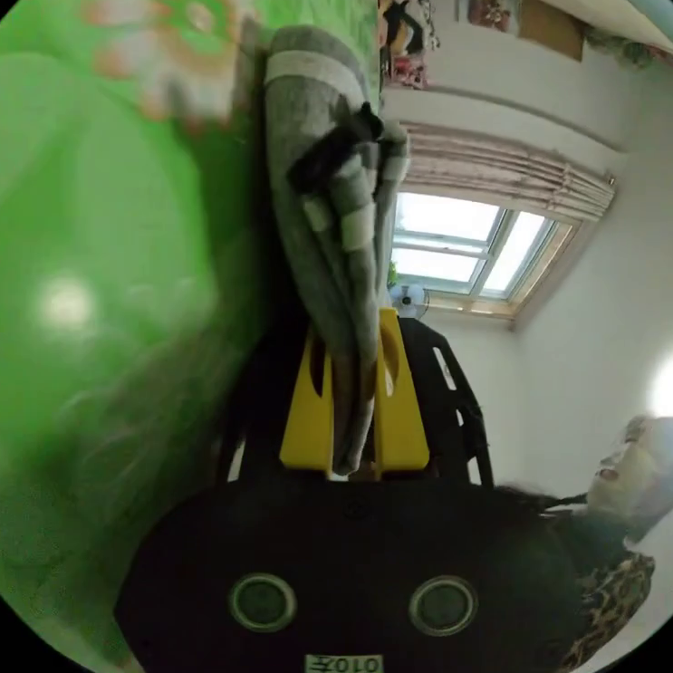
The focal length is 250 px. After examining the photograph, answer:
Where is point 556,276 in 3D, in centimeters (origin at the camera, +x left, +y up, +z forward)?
(-289.9, 71.3, 251.8)

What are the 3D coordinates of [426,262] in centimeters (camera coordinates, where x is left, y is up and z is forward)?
(-127.8, 104.0, 338.0)

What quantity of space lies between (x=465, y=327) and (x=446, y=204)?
1889mm

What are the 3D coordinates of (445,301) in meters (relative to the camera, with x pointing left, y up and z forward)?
(-1.676, 0.522, 3.684)

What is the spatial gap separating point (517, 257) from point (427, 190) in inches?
80.17

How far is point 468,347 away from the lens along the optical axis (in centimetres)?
340.4

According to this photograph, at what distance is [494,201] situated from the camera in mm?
1915

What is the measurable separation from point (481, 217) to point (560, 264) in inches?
50.11

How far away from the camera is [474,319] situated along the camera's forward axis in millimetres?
3656

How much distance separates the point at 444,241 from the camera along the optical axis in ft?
9.98

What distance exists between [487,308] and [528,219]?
1536 mm

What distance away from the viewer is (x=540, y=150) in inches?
54.69

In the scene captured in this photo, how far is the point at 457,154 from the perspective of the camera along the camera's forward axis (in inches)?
61.12

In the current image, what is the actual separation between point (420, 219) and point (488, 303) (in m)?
1.85

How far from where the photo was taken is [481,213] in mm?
2545

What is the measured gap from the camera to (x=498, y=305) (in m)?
3.54

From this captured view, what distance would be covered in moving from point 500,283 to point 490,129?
2.62m

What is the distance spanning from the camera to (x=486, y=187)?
180.9cm
